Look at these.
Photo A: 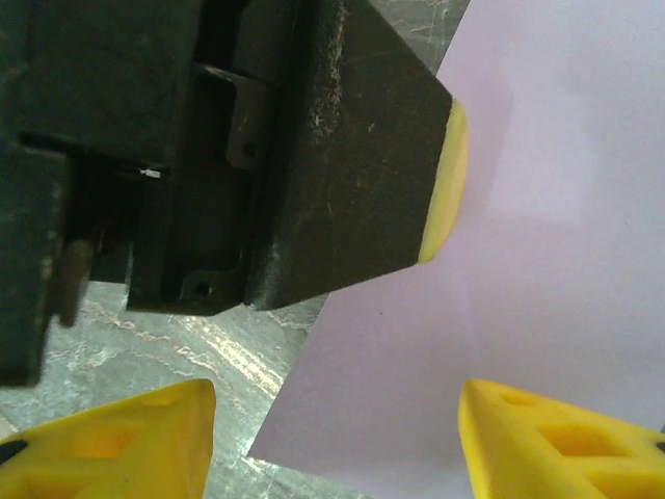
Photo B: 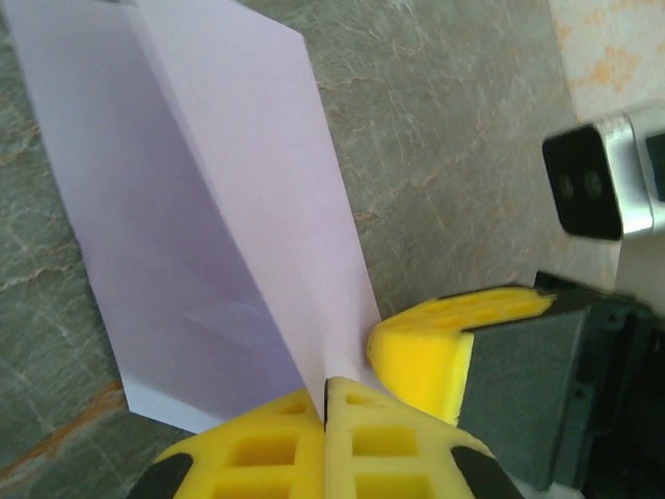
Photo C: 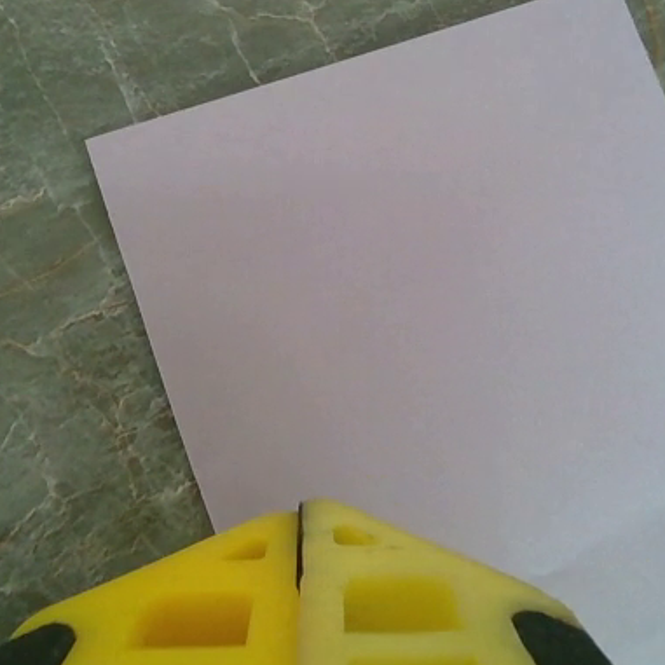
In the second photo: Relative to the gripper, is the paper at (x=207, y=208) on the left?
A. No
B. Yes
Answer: B. Yes
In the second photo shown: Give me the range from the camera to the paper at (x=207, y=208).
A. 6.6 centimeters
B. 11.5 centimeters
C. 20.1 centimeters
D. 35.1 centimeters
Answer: B. 11.5 centimeters
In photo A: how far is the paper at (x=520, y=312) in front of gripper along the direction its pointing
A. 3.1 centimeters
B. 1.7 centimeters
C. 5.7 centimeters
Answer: A. 3.1 centimeters
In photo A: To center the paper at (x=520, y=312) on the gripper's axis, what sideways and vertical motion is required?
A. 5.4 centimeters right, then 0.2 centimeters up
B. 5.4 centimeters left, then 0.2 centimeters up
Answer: A. 5.4 centimeters right, then 0.2 centimeters up
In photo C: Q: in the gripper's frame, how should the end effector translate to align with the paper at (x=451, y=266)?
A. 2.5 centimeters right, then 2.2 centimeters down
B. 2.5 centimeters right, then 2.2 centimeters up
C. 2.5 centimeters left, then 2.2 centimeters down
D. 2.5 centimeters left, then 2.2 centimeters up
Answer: B. 2.5 centimeters right, then 2.2 centimeters up
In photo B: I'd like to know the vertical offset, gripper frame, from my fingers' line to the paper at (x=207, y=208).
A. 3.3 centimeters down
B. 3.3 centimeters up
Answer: B. 3.3 centimeters up
